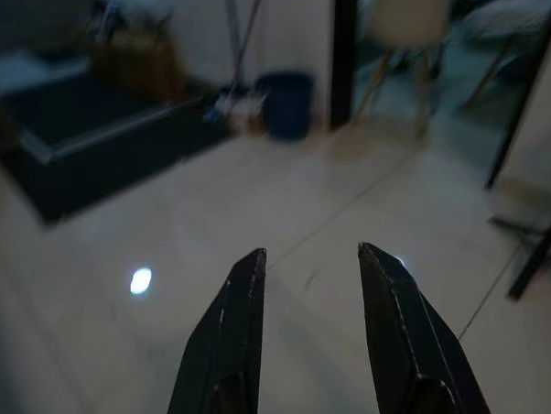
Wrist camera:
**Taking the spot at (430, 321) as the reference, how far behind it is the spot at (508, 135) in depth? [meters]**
Around 1.175 metres, I think.

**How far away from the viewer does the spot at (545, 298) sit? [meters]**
Around 0.990 metres.

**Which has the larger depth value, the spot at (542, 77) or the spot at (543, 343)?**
The spot at (542, 77) is more distant.

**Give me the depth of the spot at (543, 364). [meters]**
It's about 0.862 metres away.

